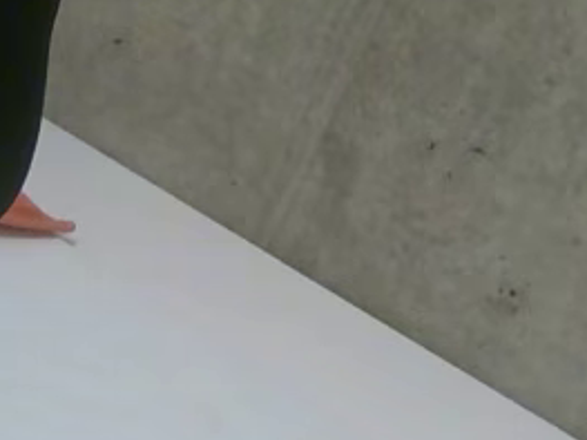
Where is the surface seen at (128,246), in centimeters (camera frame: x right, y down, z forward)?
(-12.1, 1.9, 68.4)

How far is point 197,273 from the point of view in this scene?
691 millimetres

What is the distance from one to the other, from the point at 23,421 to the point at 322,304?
315mm

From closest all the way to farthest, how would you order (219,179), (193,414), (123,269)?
(193,414), (123,269), (219,179)

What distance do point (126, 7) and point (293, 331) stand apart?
13.73 inches

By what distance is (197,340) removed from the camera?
0.59m

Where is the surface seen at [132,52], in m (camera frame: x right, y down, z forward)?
(-0.144, -0.153, 0.820)

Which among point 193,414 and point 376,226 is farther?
point 376,226

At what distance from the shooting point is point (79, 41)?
2.767ft

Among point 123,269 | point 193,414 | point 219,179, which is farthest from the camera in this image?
point 219,179

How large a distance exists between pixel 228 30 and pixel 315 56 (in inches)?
3.38

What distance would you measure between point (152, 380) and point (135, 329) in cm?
5.2

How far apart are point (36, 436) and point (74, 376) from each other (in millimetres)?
58

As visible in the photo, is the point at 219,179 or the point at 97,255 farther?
the point at 219,179

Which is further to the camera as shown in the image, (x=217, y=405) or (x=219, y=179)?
(x=219, y=179)

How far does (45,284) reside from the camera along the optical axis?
584 millimetres

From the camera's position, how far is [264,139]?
0.78 m

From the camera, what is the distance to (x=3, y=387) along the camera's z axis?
0.48m

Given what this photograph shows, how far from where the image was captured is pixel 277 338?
0.64 m

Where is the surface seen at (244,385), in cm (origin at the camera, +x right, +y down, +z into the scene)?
(-2.9, 10.2, 56.6)

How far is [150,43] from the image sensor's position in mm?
810

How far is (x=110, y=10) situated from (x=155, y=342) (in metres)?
0.38

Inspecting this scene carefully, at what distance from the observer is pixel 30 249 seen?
0.62 meters
